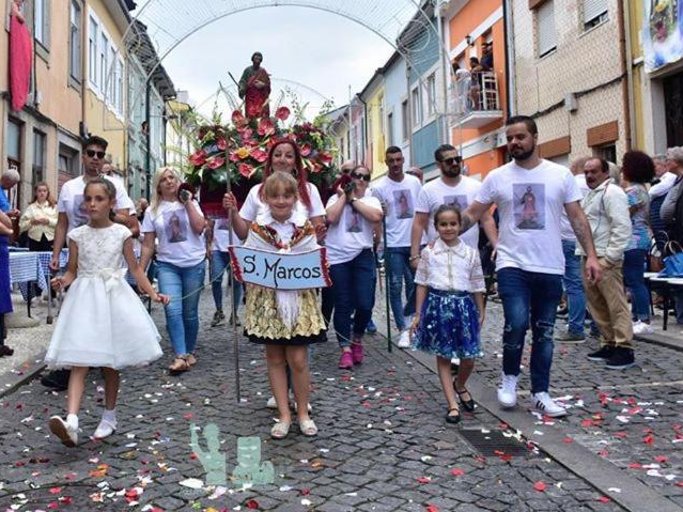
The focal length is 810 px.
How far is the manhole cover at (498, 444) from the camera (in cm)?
460.2
